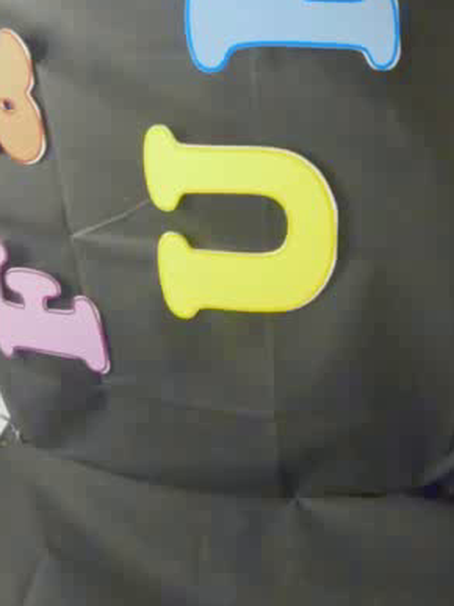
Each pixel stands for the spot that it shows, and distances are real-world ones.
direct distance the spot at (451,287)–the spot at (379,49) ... 344 millimetres
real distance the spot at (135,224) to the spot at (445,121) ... 482 millimetres
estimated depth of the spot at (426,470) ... 785 millimetres
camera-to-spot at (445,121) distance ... 525 millimetres
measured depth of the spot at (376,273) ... 635 millimetres
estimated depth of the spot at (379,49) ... 471 millimetres
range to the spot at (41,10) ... 551 millimetres
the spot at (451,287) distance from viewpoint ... 624 millimetres
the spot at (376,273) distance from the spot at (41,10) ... 619 millimetres
